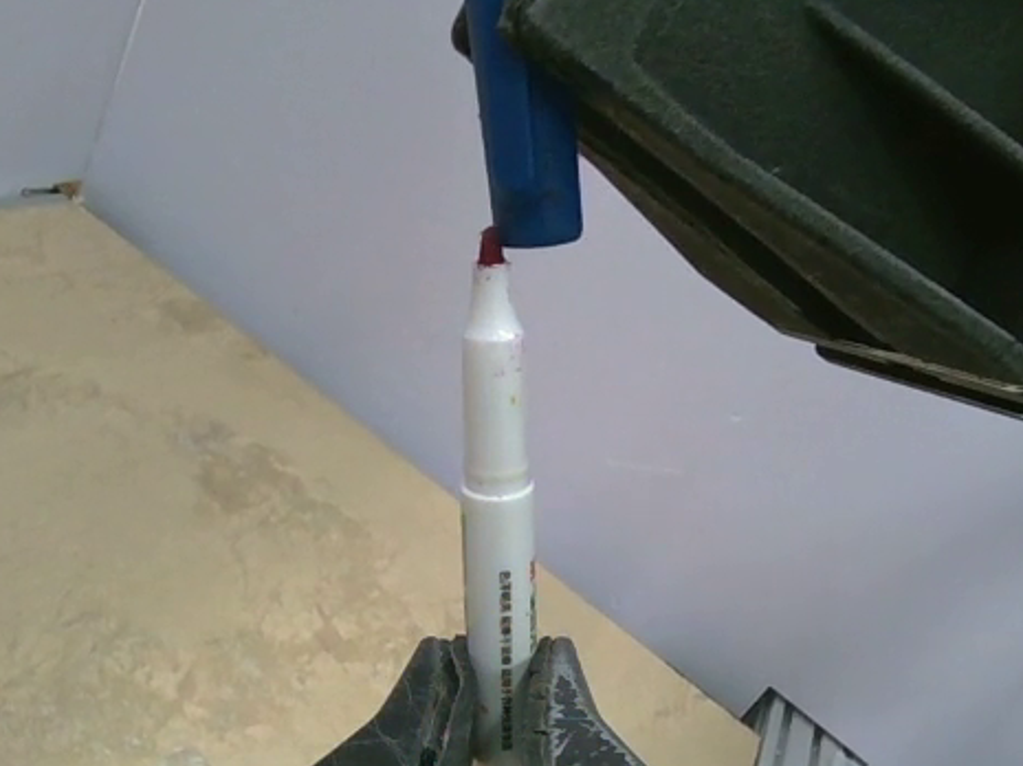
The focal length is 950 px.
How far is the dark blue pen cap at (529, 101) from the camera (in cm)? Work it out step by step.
True size ~ 1.0 cm
Edges: (479, 108), (569, 96)
Size in pixels = sqrt((569 - 479)**2 + (108 - 96)**2) = 91 px
Depth = focal length * true size / size in pixels = 950 * 1.0 / 91 = 10.4 cm
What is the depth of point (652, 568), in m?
0.756
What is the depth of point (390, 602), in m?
0.616
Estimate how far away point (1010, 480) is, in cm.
64.5
